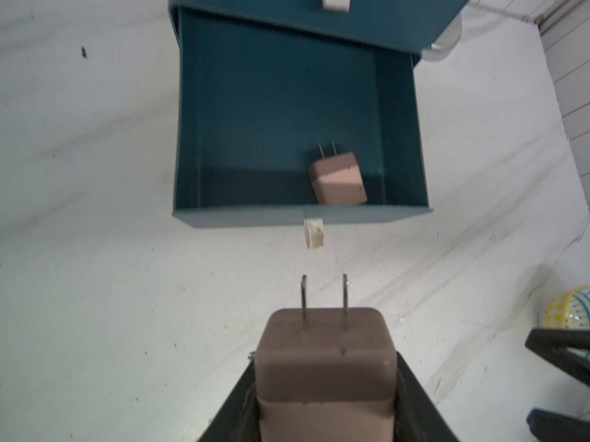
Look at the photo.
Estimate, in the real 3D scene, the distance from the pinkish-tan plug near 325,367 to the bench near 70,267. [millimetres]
about 275 mm
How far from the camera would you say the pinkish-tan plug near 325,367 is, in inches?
about 2.6 in
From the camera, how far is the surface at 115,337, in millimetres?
about 243 mm
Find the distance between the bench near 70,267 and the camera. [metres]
about 0.245 m
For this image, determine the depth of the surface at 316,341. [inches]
about 2.8 in
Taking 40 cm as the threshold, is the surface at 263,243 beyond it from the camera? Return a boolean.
false
